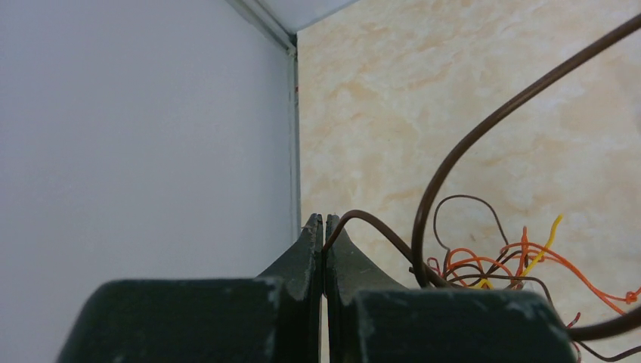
Q: What's the camera-distance offset of the surface at column 483, row 71 beyond the surface at column 72, row 318? [m] Just the number.
A: 0.122
Q: Which one's further back, the surface at column 100, row 156 or the surface at column 375, row 195?
A: surface at column 375, row 195
Q: Is the surface at column 257, row 274 more distant from the camera than 0.25 m? (Y/N)
A: Y.
Q: From the camera's point of view, how much farther is the surface at column 493, row 32 than the surface at column 98, row 240? [m] Just the number.
A: 0.103
